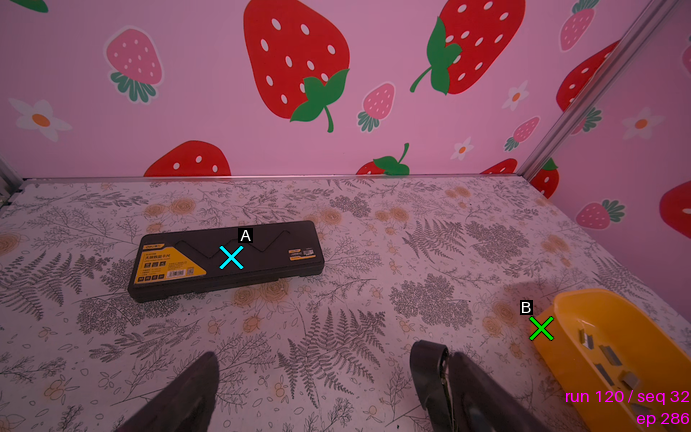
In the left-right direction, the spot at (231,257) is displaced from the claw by 144 mm left.
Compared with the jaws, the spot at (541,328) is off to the right.
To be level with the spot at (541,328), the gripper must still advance 182 mm.
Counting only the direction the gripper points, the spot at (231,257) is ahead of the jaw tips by 228 mm.
